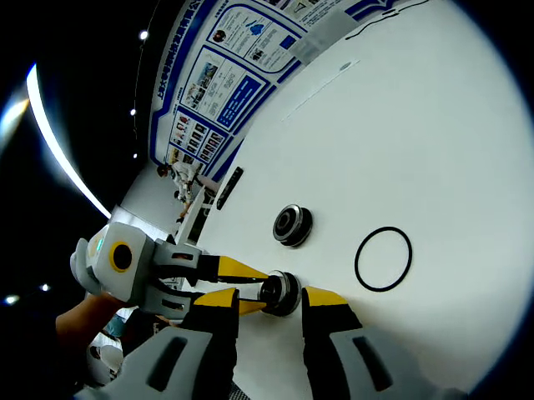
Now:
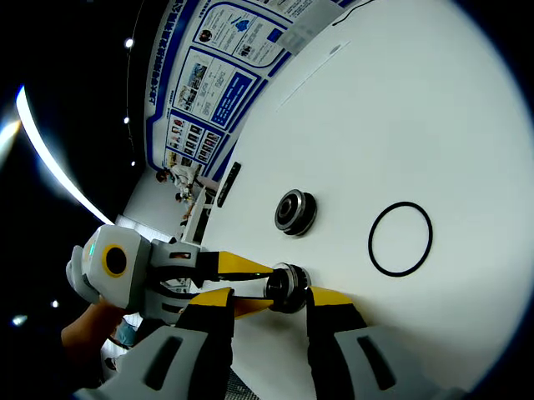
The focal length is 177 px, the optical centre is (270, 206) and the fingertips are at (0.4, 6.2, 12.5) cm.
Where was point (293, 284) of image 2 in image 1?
[286, 290]
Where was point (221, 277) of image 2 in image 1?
[220, 279]
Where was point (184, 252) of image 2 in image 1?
[186, 254]
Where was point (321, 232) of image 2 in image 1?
[314, 245]
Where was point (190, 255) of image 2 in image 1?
[192, 257]
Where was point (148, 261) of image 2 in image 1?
[151, 259]
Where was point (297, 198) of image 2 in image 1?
[295, 213]
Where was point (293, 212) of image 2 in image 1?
[290, 225]
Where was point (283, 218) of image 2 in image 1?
[281, 230]
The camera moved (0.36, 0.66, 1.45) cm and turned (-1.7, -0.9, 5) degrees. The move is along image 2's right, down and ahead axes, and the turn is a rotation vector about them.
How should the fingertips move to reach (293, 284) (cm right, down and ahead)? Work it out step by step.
In image 1: (286, 290)
Lens distortion: small
Corrected for the turn = (286, 290) rotated by (1.7, 0.9, -5) degrees = (296, 282)
Disparity in x = 296 − 293 = 3 px, too small to triangulate
Depth by eye ≈ 12.1 cm
Right of the camera ≈ 1.7 cm
Down from the camera ≈ 5.8 cm
Offset = (right, down, depth) − fingertips = (1.7, 5.8, 12.1) − (0.4, 6.2, 12.5) = (1.3, -0.4, -0.4) cm
Would closing now pinch that exact spot? yes
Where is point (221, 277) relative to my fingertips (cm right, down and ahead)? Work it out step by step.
In image 1: (220, 279)
Lens distortion: small
Corrected for the turn = (220, 279) rotated by (1.7, 0.9, -5) degrees = (230, 277)
Disparity in x = 230 − 221 = 9 px, too small to triangulate
Depth by eye ≈ 13.9 cm
Right of the camera ≈ -4.2 cm
Down from the camera ≈ 6.2 cm
Offset = (right, down, depth) − fingertips = (-4.2, 6.2, 13.9) − (0.4, 6.2, 12.5) = (-4.6, 0.0, 1.4) cm
Would closing now pinch that exact spot? maybe
